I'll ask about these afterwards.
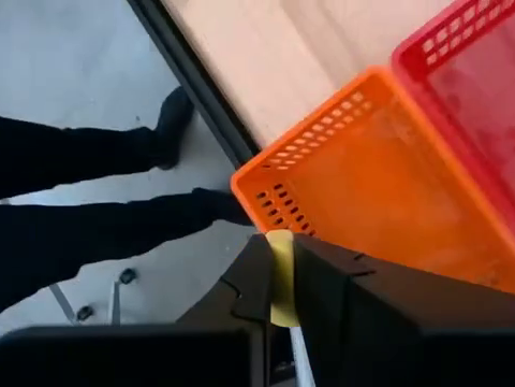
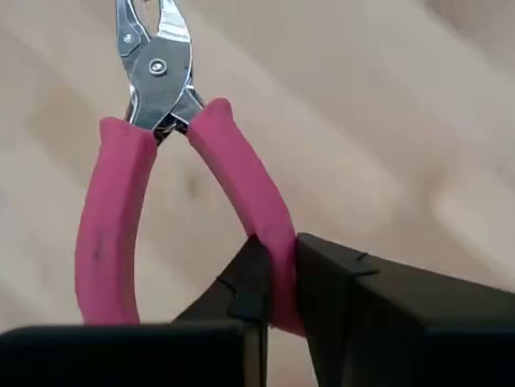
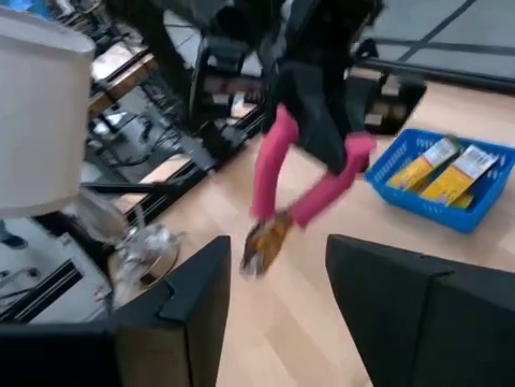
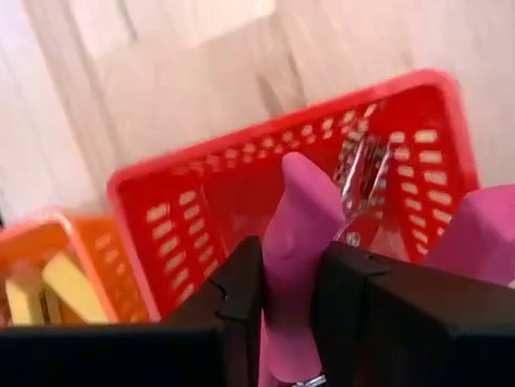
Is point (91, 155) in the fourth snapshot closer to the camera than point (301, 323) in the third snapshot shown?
yep
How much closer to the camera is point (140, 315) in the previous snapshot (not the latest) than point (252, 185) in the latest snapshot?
4.2 inches
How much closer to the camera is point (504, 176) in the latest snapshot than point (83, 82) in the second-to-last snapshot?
12.1 inches
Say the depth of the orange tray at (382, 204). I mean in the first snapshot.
9.6 inches
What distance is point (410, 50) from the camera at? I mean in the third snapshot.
102.4 inches
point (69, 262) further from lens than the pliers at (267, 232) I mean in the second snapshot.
yep
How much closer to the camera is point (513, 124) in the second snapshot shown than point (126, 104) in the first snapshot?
45.2 inches
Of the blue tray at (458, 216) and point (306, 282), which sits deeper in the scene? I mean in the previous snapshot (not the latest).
point (306, 282)
